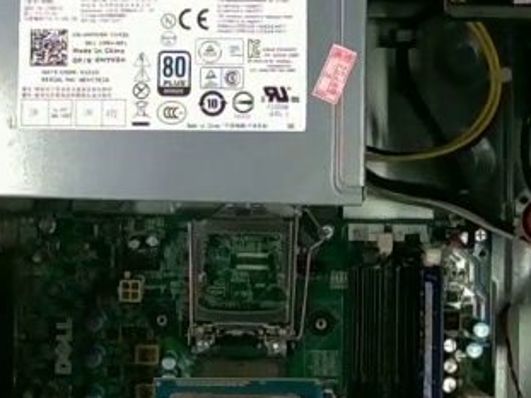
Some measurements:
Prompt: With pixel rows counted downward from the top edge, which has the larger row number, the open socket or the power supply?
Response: the open socket

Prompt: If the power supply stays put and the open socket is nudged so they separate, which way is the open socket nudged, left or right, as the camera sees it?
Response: right

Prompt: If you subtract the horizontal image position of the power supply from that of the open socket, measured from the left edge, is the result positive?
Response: yes

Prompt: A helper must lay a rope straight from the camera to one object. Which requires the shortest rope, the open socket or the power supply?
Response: the power supply

